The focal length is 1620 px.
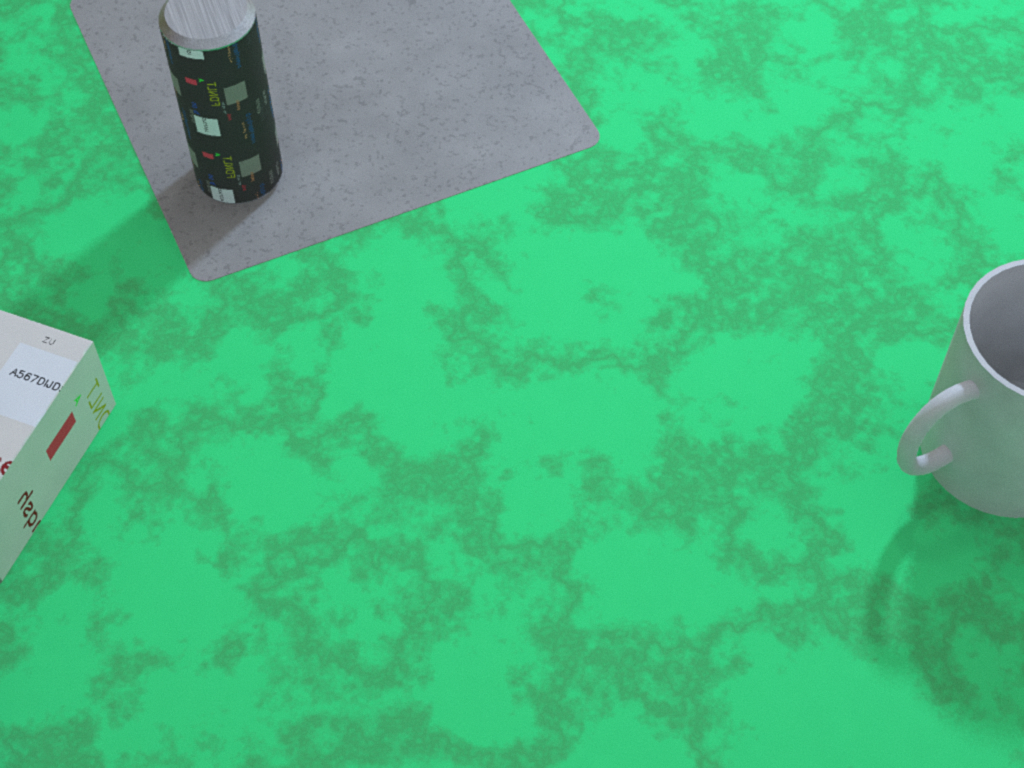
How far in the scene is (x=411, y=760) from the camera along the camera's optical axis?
2.564 ft

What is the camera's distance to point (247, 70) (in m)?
0.898

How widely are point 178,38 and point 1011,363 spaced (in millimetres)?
487

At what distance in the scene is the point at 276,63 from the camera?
41.31 inches

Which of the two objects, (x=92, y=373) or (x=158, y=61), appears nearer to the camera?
(x=92, y=373)

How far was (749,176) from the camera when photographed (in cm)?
99.4

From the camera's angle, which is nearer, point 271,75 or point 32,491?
point 32,491

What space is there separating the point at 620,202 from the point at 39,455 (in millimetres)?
373

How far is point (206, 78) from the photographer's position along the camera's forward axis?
89.0cm

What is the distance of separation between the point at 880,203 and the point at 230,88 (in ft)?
1.286

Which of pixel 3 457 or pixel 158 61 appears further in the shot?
pixel 158 61

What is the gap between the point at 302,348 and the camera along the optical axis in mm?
921

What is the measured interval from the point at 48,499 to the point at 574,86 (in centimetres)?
42.1

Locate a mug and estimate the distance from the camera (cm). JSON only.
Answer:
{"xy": [978, 403], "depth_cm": 80.2}

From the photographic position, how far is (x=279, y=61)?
105.0cm

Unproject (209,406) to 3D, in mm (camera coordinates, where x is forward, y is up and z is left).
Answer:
(898, -12, 168)

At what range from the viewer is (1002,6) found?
1079 mm

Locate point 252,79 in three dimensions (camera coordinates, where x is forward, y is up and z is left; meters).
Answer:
(0.906, 0.170, 0.145)
